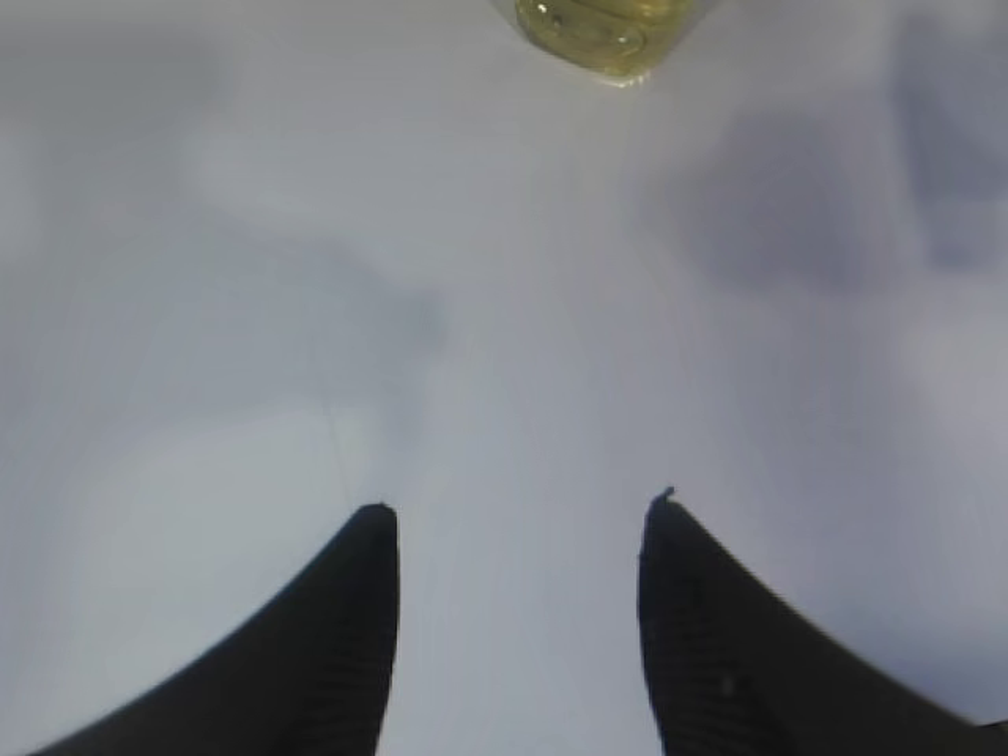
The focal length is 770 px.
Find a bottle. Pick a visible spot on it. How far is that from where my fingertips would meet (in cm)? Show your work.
Where the fingertips would meet: pixel (518, 556), depth ≈ 12.0 cm
Bottle: pixel (618, 38), depth ≈ 28.2 cm
Ahead = object depth − fingertip depth = 28.2 − 12.0 = 16.2 cm
Right of the fingertips ≈ 3.9 cm
Down from the fingertips ≈ -14.5 cm
Straight-line distance = √(ahead² + right² + down²) = √(16.2² + 3.9² + (-14.5)²) = 22.1 cm
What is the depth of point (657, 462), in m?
0.29
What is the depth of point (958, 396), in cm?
30.0
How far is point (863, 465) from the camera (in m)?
0.30
